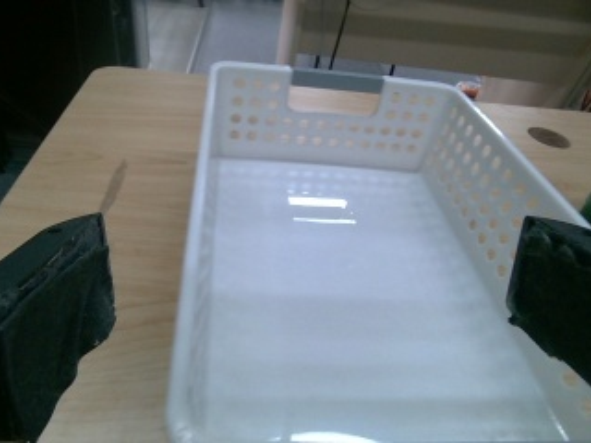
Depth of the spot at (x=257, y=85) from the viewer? 32.5 cm
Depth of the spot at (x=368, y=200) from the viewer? 34.6 cm
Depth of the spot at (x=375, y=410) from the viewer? 21.1 cm
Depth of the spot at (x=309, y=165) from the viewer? 37.1 cm
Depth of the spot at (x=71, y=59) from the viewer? 113.3 cm
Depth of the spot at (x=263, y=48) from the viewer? 260.7 cm
